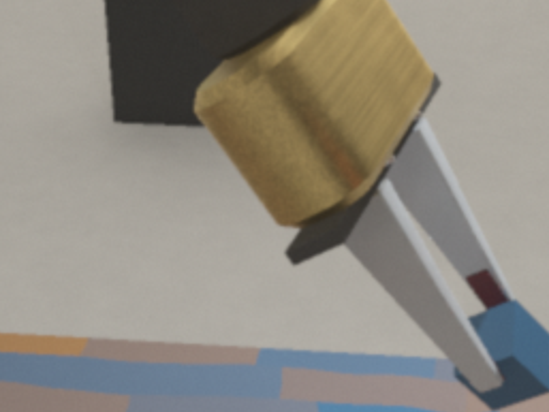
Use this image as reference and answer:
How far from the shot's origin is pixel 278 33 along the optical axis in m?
0.419

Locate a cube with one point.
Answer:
(513,355)

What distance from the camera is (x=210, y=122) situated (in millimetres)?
412

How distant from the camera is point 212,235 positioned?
2806 millimetres

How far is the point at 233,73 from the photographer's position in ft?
1.323

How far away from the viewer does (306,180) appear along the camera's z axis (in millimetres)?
408

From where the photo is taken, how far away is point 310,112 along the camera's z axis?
1.322ft

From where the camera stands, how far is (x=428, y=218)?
1.579ft
